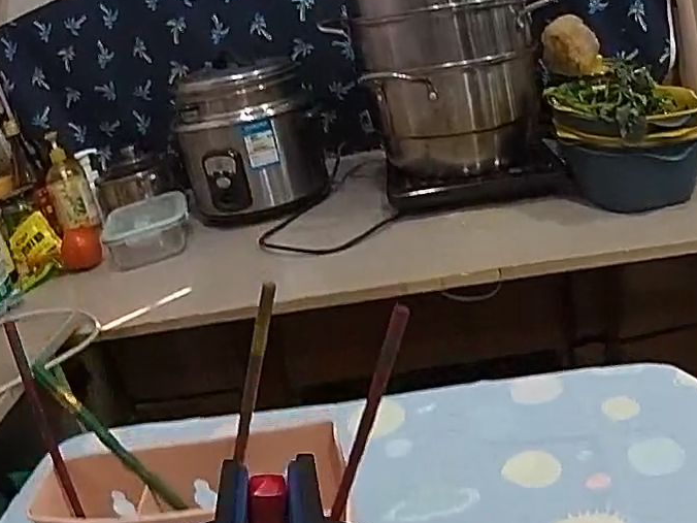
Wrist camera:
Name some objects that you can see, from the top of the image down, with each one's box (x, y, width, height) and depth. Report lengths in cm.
- silver rice cooker: [174, 58, 154, 166], 100.3 cm
- clear plastic container: [102, 192, 87, 78], 100.2 cm

